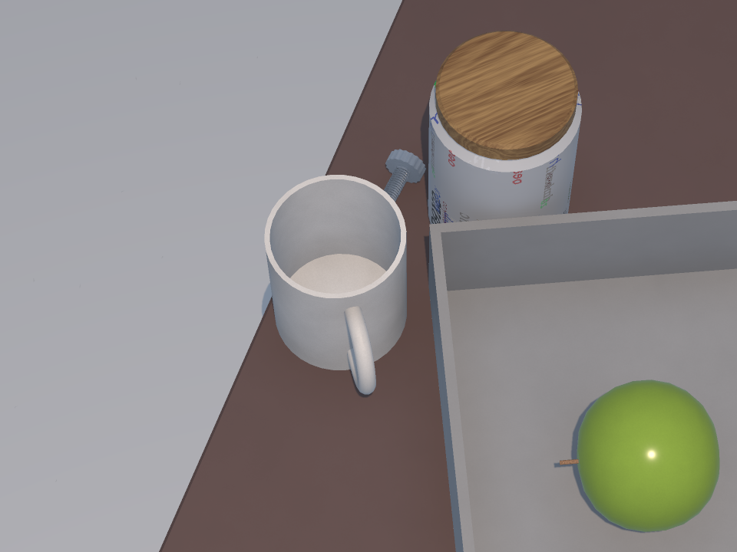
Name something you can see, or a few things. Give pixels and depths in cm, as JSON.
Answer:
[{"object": "jar", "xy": [502, 130], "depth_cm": 107.4}]

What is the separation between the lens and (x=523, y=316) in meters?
1.173

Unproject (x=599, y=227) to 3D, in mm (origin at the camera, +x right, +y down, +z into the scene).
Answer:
(132, -28, 1127)

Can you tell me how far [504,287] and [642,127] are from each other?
0.476ft

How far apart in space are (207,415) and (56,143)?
1.118ft

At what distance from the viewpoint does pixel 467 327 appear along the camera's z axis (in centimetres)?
117.0

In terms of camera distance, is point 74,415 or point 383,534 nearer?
point 383,534

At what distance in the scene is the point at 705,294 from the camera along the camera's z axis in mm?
1177

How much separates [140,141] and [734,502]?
1.001m

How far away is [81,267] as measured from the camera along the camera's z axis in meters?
1.910

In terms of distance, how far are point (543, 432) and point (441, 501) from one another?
72mm

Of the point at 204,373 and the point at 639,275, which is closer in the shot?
the point at 639,275

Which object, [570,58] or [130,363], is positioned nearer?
[570,58]

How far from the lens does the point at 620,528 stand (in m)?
1.109

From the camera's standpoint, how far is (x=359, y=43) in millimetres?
2028

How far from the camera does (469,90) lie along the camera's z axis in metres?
1.087

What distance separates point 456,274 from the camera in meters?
1.164

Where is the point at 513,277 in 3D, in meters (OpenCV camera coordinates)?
(0.086, 0.001, 1.173)
